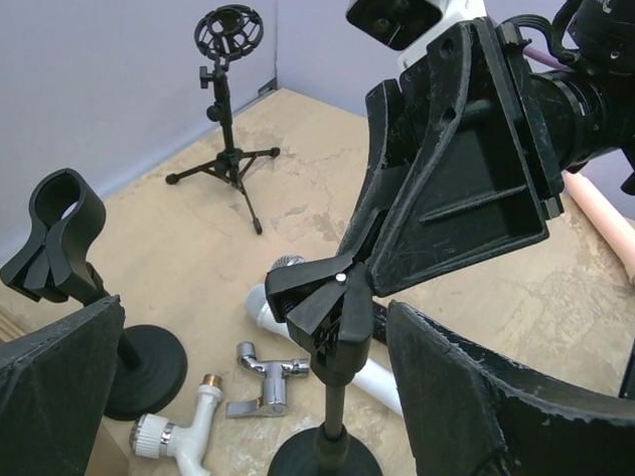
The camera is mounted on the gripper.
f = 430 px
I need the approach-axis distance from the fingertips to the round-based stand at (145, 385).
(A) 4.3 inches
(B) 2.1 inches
A
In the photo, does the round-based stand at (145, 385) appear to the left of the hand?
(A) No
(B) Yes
B
